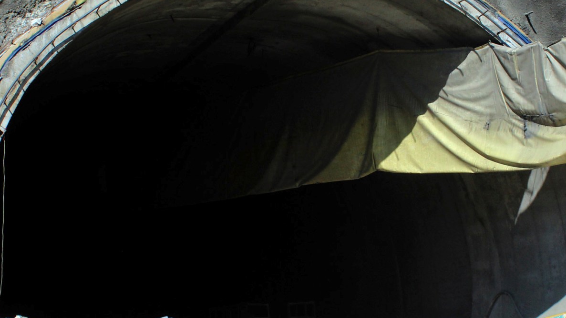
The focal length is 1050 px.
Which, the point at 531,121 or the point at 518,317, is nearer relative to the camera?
the point at 531,121

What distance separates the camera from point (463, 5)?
1747cm

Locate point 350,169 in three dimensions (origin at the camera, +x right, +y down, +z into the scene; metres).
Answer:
(1.29, 0.20, 19.87)

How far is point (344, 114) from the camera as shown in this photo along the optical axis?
20.3 m

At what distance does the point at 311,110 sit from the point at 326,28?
2245 millimetres

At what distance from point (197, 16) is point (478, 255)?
7.26 metres

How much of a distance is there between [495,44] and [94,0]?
6.69 metres

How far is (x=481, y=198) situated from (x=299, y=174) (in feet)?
12.4

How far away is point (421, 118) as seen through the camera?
60.7ft

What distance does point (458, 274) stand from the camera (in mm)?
21528

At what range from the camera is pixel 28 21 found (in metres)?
15.7

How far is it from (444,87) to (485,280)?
179 inches

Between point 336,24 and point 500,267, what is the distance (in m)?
5.64

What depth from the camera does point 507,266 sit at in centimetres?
1990

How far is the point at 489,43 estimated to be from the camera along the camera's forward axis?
57.7 ft

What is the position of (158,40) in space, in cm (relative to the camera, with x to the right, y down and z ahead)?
(-249, -237, 2122)

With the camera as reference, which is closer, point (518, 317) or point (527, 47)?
point (527, 47)

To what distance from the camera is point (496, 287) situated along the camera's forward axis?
66.3 feet

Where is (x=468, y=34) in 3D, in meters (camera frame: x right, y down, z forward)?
(3.26, -2.19, 18.32)

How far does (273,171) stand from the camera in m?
22.6
